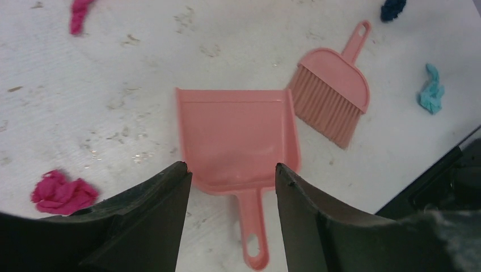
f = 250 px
How far forward is the light blue scrap near (431, 93), measured from the fingertips along where the gripper points in centimetres? A rough figure will do. Don't use digits.
Answer: Twenty-two centimetres
Where does the light blue scrap near (431, 93) sit, left or right, with respect to the gripper?
Answer: Right
The pink dustpan near (237, 124) closer than 9.3 centimetres to the fingertips? Write 1 for yes and 0 for no.
Answer: 0
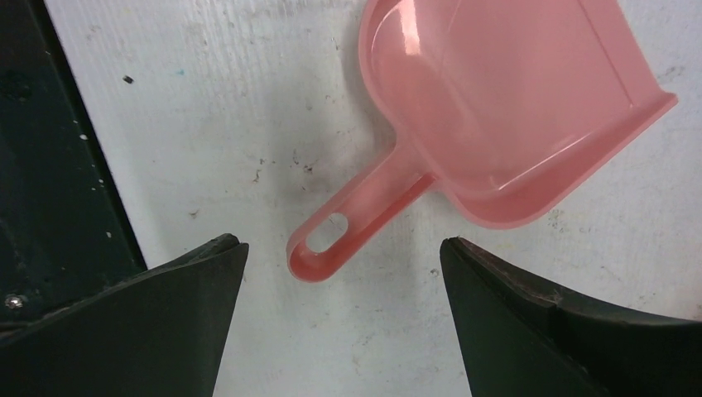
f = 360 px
How far forward is the dustpan near (515, 91), measured from the fingertips along where the gripper points in centimetres? A rough figure will do. Don't use digits.
Answer: Eight centimetres
Where does the dustpan near (515, 91) sit, left or right, with respect to the gripper?
Answer: Right
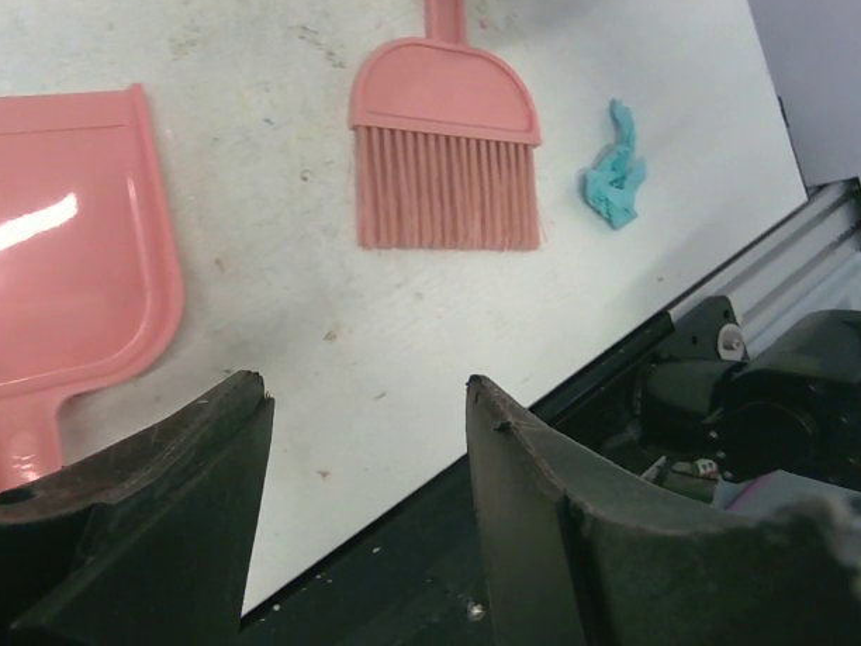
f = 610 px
How far forward is the light blue scrap near (609, 182), measured from the fingertips along where the gripper points in centimetres? A rough figure will do. Don't use digits.
Answer: Twenty-four centimetres
Where does the pink plastic hand brush near (443, 114) sit, left or right, with respect to the gripper?
Answer: Right
